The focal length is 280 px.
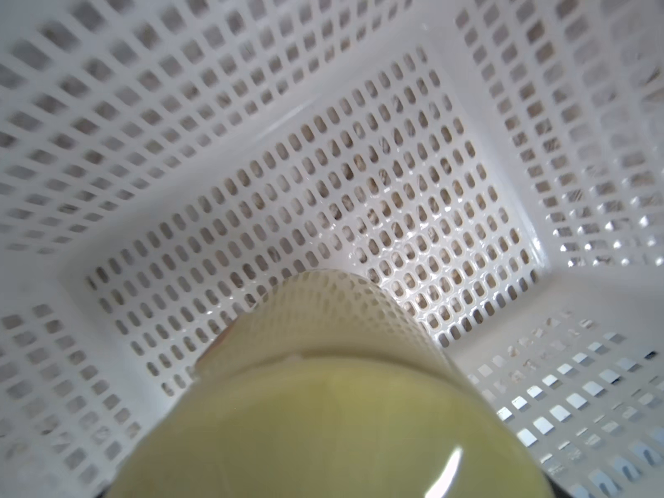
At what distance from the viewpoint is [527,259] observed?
19.6cm

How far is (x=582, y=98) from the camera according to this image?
138mm

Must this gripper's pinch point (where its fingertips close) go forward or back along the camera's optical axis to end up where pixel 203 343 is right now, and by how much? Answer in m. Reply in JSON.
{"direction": "forward", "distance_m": 0.085}

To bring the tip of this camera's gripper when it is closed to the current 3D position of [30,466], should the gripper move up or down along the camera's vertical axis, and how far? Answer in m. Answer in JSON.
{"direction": "down", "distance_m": 0.038}

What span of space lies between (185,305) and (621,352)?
0.835ft

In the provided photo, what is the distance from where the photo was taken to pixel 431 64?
0.180 meters

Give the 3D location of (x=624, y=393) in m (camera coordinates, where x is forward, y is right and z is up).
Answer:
(0.138, 0.147, -0.068)

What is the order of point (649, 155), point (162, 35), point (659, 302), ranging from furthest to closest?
point (659, 302)
point (649, 155)
point (162, 35)

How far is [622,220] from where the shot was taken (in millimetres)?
150

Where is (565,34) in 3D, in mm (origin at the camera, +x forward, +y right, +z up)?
(132, 107, 92)

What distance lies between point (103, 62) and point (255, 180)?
87 millimetres

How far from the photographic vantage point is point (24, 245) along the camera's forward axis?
13.3cm

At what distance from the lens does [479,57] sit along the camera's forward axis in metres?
0.167

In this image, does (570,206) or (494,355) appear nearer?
(570,206)

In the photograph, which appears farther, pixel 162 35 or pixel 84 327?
pixel 84 327

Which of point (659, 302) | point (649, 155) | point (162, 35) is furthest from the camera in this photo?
point (659, 302)

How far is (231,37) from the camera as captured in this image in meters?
0.112

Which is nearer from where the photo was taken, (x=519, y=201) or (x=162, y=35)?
(x=162, y=35)

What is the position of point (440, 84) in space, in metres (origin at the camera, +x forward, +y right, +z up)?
(0.182, 0.069, 0.097)

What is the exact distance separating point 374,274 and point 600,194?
129 mm

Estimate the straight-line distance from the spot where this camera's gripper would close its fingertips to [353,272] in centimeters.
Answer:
10.0

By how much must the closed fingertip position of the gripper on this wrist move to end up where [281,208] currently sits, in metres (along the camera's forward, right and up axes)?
(0.085, -0.032, 0.077)

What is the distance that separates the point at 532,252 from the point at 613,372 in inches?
3.03

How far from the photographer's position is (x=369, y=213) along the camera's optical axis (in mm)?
188

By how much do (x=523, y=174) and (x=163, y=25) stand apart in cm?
19.9

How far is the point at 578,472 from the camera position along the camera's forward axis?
0.125m

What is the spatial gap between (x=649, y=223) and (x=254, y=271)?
21.5 centimetres
